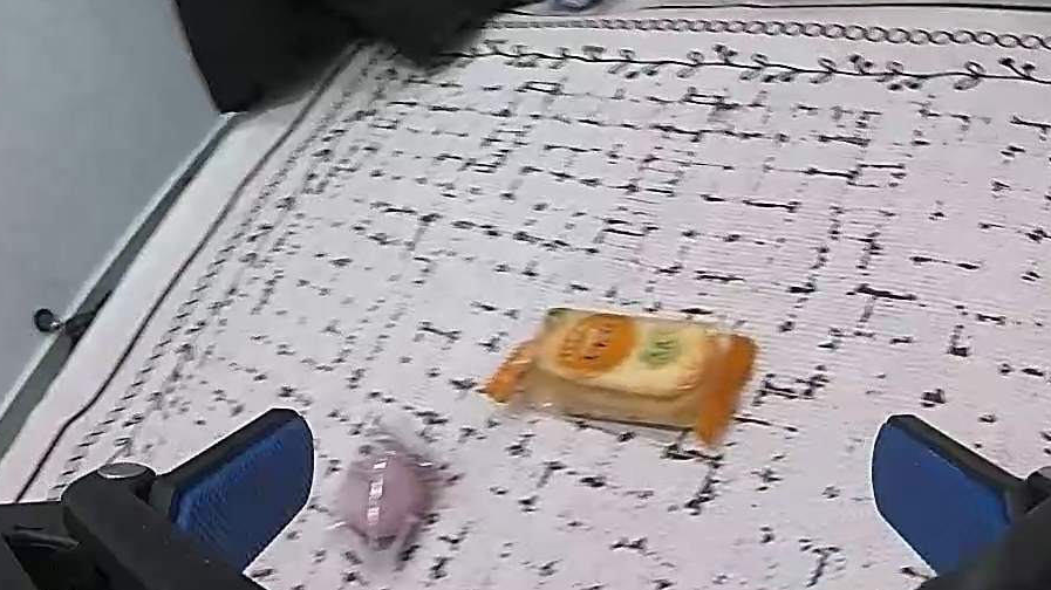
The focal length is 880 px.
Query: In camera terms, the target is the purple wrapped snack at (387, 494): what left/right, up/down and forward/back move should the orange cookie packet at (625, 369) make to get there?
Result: 9.0cm left, 5.2cm down, 0.8cm forward.
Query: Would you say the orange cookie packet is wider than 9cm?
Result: No.
